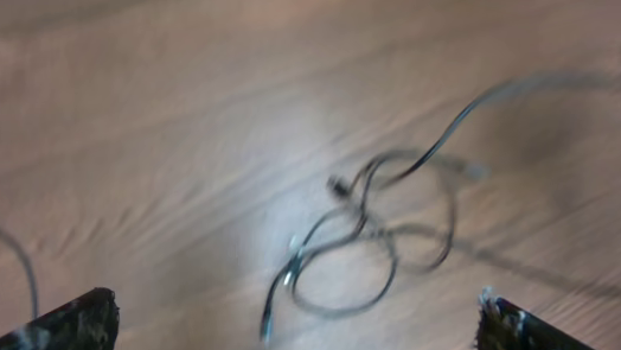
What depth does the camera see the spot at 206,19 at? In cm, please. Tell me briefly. The estimated depth of the spot at 206,19 from the camera is 49.6 centimetres.
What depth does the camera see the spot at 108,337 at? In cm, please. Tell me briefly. The estimated depth of the spot at 108,337 from the camera is 9.0 centimetres.
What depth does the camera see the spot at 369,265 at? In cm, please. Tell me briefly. The estimated depth of the spot at 369,265 from the camera is 45.7 centimetres.
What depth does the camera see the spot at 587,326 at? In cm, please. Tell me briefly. The estimated depth of the spot at 587,326 from the camera is 47.8 centimetres.
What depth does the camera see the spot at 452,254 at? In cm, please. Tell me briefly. The estimated depth of the spot at 452,254 from the camera is 47.4 centimetres.
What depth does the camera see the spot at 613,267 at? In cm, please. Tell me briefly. The estimated depth of the spot at 613,267 from the camera is 50.0 centimetres.
